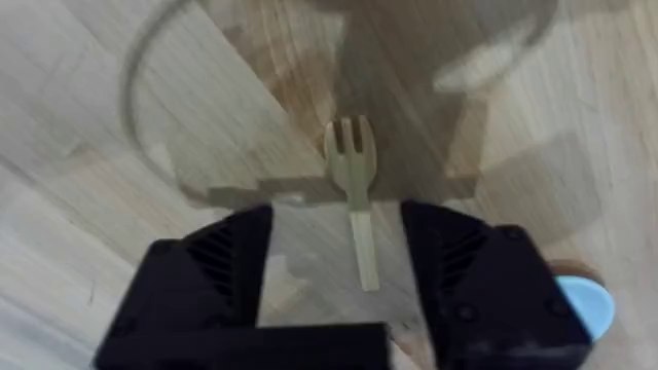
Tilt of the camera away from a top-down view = 31 deg
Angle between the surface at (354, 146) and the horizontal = 6 deg
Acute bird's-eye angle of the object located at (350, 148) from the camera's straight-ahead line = 13 deg
